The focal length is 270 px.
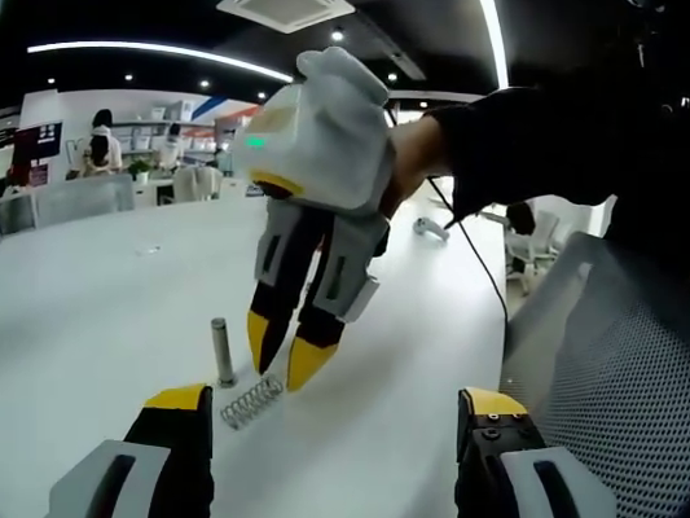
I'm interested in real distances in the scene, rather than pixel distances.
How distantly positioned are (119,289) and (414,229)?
2.670 feet

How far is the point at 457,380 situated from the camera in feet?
0.74

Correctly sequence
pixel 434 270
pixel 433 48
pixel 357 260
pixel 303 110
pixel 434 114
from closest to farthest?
pixel 303 110 < pixel 357 260 < pixel 434 114 < pixel 434 270 < pixel 433 48

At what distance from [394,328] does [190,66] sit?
5027 millimetres

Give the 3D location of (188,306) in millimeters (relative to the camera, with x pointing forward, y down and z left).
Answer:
(289, 56, 189)

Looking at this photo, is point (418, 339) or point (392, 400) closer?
point (392, 400)

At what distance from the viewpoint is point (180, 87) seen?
126.73 inches

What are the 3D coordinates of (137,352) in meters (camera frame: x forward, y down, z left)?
(0.193, 0.087, 0.195)

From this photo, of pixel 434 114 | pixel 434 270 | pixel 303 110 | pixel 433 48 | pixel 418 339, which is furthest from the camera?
pixel 433 48

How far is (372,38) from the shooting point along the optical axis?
287.8 cm

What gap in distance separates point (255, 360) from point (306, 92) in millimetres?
174

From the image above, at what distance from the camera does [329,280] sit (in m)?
0.16

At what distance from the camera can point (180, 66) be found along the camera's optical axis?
3028 millimetres

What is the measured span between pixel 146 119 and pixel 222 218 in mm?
4176

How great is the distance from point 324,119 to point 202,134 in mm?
4808

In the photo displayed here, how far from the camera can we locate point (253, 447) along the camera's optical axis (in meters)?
0.14

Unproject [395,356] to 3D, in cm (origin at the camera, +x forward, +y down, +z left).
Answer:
(25.6, 9.6, -5.0)

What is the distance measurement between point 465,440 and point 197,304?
1.026 ft

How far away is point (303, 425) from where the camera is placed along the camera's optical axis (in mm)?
165

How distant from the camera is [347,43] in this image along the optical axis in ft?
10.05

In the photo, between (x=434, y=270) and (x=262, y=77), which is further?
(x=262, y=77)

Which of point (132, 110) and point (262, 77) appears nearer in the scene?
point (132, 110)

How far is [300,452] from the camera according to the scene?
0.14 meters
